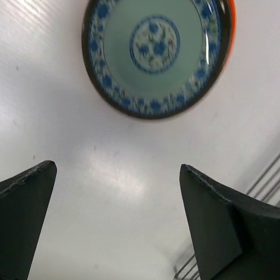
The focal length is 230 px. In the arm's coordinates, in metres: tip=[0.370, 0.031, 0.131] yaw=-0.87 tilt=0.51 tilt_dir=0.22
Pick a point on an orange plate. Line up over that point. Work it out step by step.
Orange plate: at (233, 29)
Going straight down, the gripper lands at: (93, 113)
Offset right in the picture ≈ 0.144 m
Offset up in the picture ≈ 0.087 m
Picture right, in the arm's axes = (cos(yaw), sin(yaw)) = (cos(-0.87), sin(-0.87)) = (0.645, -0.764)
Picture up, in the arm's axes = (-sin(yaw), cos(yaw)) = (0.764, 0.645)
Move = offset right × picture right + offset up × picture up = 0.144 × (0.645, -0.764) + 0.087 × (0.764, 0.645) = (0.159, -0.054) m
Goal = tip + move = (0.370, 0.031) + (0.159, -0.054) = (0.529, -0.023) m
Length of the move = √(0.159² + (-0.054)²) = 0.168 m
Lined up before moving (within 0.02 m)? 0.168 ≥ 0.02, so no
